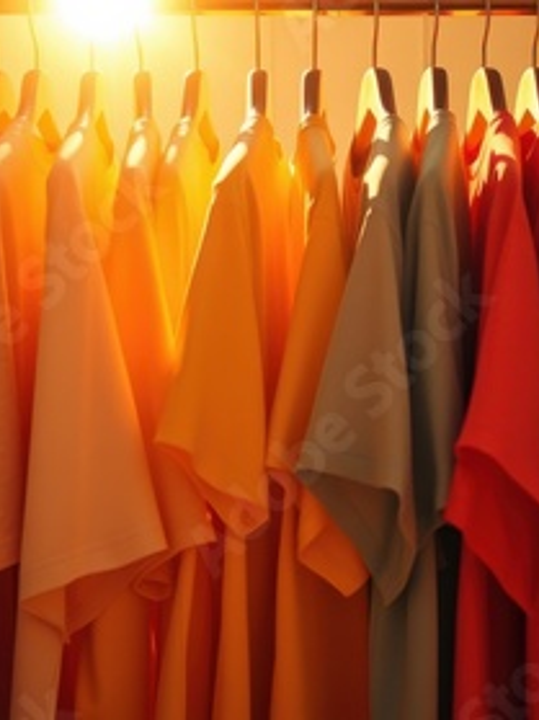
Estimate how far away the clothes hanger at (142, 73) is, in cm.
124.7
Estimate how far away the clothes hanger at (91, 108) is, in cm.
121.1
